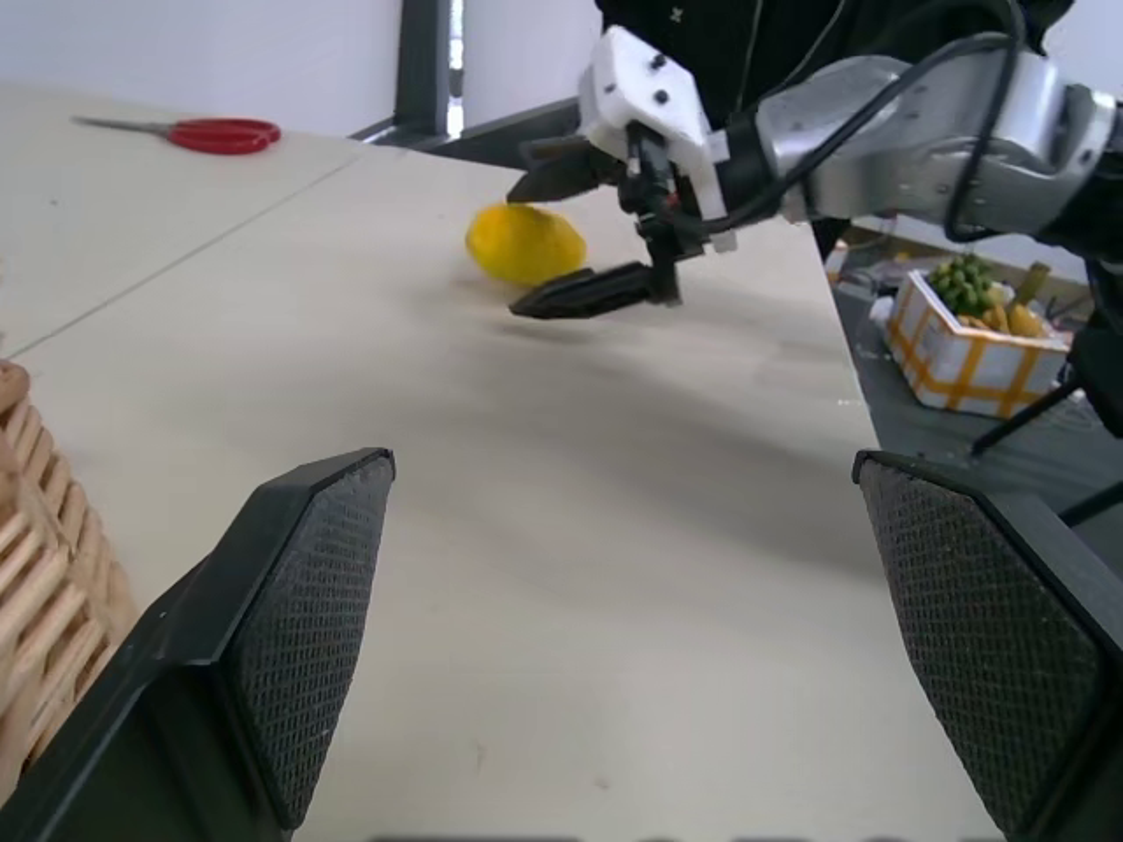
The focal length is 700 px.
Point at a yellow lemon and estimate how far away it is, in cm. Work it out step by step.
Pixel: (520, 244)
Opposite edges: (469, 229), (581, 262)
Size in the image = √((581 − 469)² + (262 − 229)²) = 117 px
Actual size ≈ 6.6 cm
Depth = focal length × actual size ÷ size in the image = 700 × 6.6 ÷ 117 = 39.5 cm
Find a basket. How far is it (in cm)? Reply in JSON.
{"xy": [67, 613], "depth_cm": 12.6}
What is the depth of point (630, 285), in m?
0.337
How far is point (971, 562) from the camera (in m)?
0.075
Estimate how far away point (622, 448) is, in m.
0.300
